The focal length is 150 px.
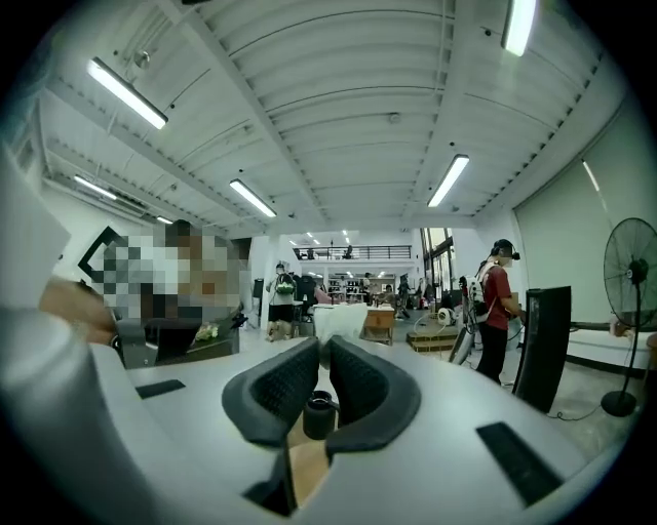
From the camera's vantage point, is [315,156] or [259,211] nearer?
[315,156]

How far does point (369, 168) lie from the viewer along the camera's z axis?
2.08 m

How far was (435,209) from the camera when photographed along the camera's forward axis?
2.94m

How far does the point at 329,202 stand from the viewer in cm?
307.2

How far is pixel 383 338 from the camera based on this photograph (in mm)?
2832

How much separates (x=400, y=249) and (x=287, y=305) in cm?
402.9

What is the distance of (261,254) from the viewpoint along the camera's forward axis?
429.8 cm

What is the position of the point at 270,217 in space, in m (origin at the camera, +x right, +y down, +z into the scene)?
(-1.430, -1.087, 3.773)

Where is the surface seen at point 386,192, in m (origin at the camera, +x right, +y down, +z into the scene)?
(1.094, -1.245, 2.601)

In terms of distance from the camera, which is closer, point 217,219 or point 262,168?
point 262,168

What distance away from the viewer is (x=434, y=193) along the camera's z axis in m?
1.96

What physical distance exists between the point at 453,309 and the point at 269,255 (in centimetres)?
476.7

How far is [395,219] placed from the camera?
11.249ft

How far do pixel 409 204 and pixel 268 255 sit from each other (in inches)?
140.75

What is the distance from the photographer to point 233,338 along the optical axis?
1.10 metres

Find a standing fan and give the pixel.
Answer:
(629, 298)

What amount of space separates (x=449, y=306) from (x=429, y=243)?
2.58 m

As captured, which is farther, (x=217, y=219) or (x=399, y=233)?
(x=399, y=233)

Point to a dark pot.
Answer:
(316, 416)
